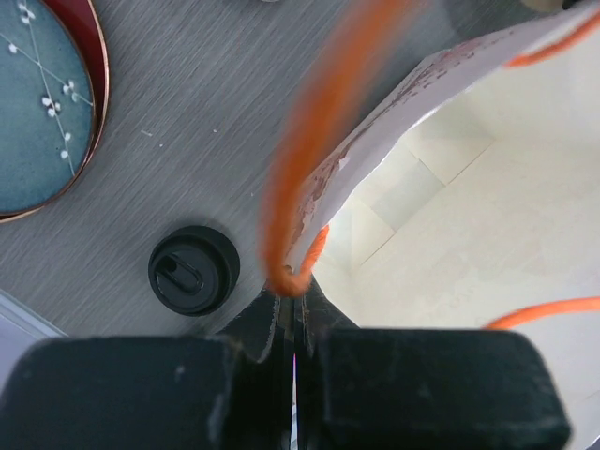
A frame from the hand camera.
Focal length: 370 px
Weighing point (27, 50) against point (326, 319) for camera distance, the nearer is point (326, 319).
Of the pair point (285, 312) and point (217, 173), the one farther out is point (217, 173).
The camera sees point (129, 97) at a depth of 351 millimetres.
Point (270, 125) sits 363 millimetres from the camera.
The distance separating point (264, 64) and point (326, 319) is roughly 315 millimetres.
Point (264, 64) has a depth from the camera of 347 millimetres.
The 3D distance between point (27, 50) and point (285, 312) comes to 372 millimetres.
